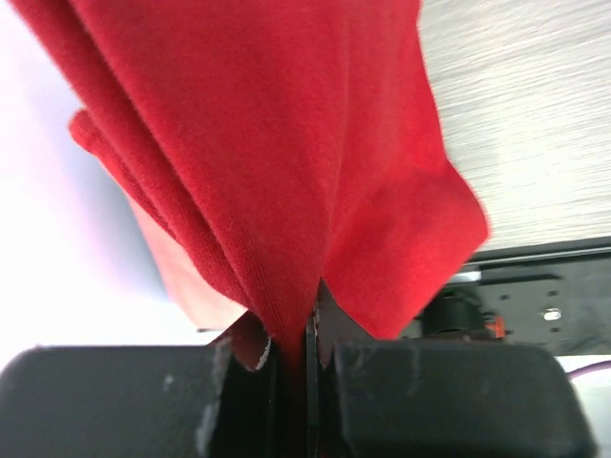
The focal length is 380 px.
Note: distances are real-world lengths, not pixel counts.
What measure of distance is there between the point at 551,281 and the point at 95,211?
17.38 inches

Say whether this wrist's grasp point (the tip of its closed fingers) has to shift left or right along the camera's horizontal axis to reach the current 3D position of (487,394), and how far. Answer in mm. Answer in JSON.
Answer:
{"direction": "right", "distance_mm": 19}

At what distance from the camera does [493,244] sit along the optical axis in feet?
1.138

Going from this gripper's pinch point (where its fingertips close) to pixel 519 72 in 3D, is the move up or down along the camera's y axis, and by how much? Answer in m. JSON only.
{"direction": "up", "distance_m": 0.143}

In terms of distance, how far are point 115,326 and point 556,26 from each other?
0.463m

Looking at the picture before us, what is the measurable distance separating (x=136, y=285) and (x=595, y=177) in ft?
1.465

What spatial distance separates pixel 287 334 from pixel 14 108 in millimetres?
347

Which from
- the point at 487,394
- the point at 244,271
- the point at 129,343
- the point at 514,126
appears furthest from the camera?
the point at 129,343

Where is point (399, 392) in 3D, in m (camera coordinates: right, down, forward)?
(0.008, 0.014, 0.032)

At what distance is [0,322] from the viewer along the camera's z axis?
11.13 inches

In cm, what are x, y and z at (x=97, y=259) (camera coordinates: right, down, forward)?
(-20.5, 2.7, 36.6)

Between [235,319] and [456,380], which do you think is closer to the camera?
[456,380]

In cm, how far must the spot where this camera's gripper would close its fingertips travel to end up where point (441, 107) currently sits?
23.9

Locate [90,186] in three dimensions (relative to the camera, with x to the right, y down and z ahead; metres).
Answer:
(-0.213, -0.044, 0.366)

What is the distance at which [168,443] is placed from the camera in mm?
29

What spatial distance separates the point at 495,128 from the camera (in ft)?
1.020

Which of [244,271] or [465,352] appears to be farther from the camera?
[244,271]

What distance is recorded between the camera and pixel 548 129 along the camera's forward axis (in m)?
0.300

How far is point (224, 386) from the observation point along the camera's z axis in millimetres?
37

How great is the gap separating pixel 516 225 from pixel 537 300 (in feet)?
0.259

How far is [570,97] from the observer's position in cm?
28.8

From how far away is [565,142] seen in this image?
0.300 metres

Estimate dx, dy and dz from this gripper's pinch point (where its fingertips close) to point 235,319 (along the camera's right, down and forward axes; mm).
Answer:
(-68, 70, 224)

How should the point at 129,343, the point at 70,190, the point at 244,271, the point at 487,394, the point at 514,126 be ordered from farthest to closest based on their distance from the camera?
the point at 129,343 > the point at 70,190 > the point at 514,126 > the point at 244,271 > the point at 487,394

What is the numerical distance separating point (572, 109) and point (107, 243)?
17.05 inches

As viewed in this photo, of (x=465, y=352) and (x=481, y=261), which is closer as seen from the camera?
(x=465, y=352)

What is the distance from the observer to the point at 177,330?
456 millimetres
